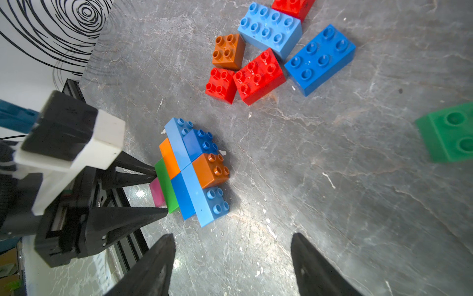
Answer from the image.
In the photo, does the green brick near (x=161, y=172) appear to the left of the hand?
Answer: yes
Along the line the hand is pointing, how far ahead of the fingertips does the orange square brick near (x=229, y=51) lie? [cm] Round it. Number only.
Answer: 16
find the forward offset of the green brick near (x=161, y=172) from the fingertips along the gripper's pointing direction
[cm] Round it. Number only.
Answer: 11
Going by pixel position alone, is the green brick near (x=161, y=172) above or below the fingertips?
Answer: above
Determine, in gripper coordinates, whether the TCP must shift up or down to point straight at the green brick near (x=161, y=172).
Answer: down
